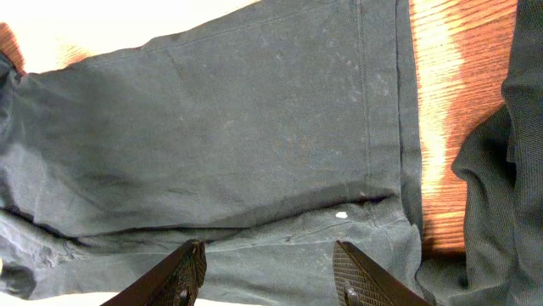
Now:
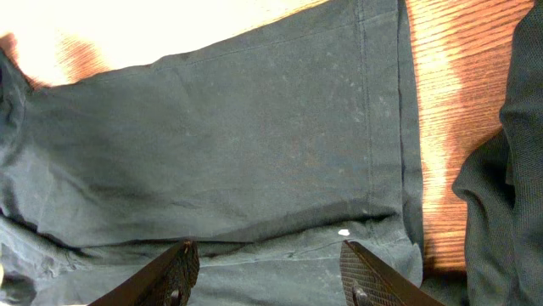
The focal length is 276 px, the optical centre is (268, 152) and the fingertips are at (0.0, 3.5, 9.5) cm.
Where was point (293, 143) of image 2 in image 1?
[288, 125]
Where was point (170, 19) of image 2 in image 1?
out of view
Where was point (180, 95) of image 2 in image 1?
[172, 78]
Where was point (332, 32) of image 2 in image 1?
[328, 7]
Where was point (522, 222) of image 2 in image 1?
[522, 200]
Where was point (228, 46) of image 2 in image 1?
[220, 25]
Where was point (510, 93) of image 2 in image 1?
[513, 66]
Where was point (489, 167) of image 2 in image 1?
[490, 145]
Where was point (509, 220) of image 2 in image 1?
[510, 198]
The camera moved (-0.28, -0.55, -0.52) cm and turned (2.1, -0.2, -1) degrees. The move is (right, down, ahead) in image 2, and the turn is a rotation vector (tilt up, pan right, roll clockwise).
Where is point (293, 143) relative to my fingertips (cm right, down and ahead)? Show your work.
Match in image 1: (288, 125)
Lens distortion: small
Corrected for the turn = (288, 125) rotated by (-2.1, 0.2, 1) degrees = (289, 136)
Disparity in y = 136 - 143 = -7 px, too small to triangulate
Depth by eye: about 22.2 cm
Right of the camera = (x - centre x) * depth / focal length = (293 - 268) * 22.2 / 276 = 2.0 cm
Down from the camera = (y - centre y) * depth / focal length = (143 - 152) * 22.2 / 276 = -0.7 cm
Offset = (right, down, depth) - fingertips = (2.0, -0.7, 22.2) - (0.0, 3.5, 9.5) = (2.0, -4.2, 12.7) cm
Is that point where the fingertips would close? no
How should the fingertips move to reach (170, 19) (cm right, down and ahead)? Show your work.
Match in image 1: out of view, so can't triangulate
Depth by eye: about 22.9 cm
Right of the camera: about -8.3 cm
Down from the camera: about -11.0 cm
Offset = (right, down, depth) - fingertips = (-8.3, -11.0, 22.9) - (0.0, 3.5, 9.5) = (-8.3, -14.5, 13.4) cm
Is that point where the fingertips would close? no
